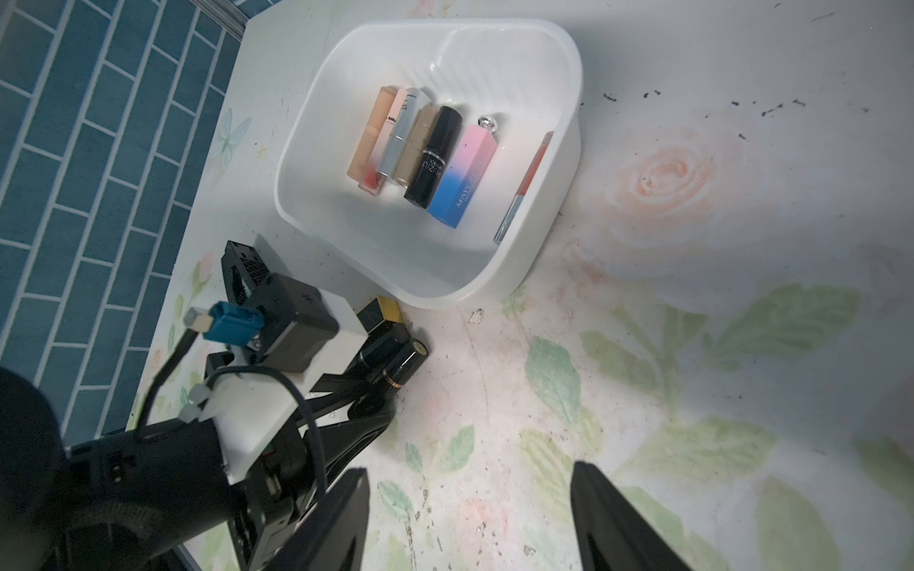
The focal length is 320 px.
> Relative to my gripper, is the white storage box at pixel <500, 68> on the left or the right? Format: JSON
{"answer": "right"}
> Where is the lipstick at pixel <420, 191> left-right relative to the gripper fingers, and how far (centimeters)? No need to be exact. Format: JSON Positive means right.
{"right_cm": -3}
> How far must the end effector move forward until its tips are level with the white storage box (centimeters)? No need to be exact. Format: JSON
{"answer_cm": 20}
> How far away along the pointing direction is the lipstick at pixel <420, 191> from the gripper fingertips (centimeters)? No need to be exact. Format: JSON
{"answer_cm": 20}
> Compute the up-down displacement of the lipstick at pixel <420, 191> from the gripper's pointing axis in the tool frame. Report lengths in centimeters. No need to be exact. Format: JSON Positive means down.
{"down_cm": -4}
